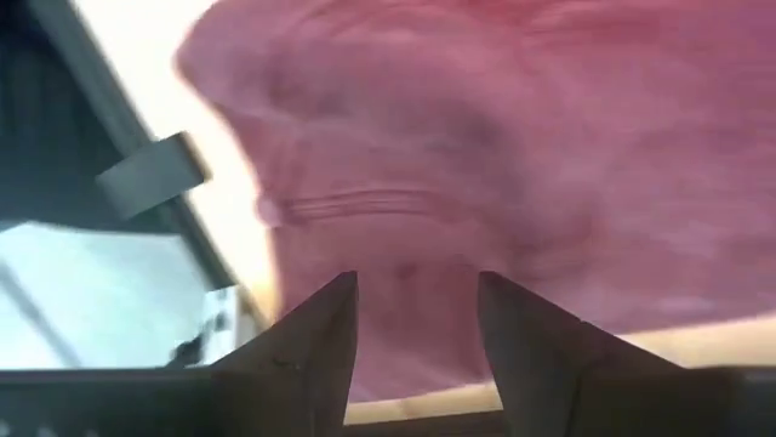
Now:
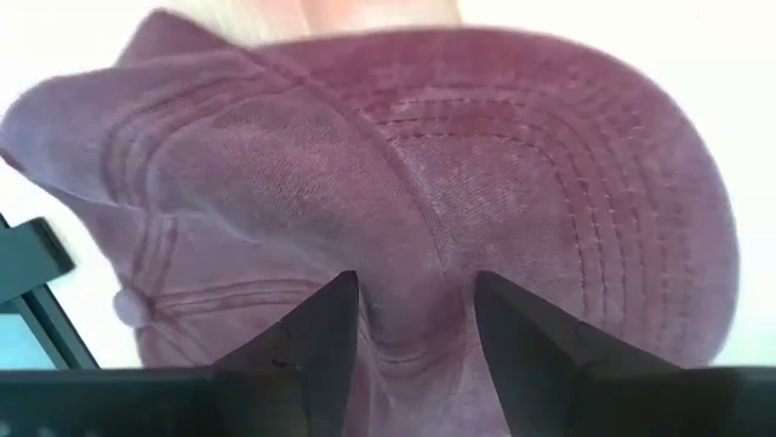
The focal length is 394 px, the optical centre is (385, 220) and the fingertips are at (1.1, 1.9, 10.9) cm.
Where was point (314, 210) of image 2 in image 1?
[453, 111]
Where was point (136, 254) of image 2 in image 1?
[273, 162]
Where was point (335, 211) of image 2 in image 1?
[476, 113]
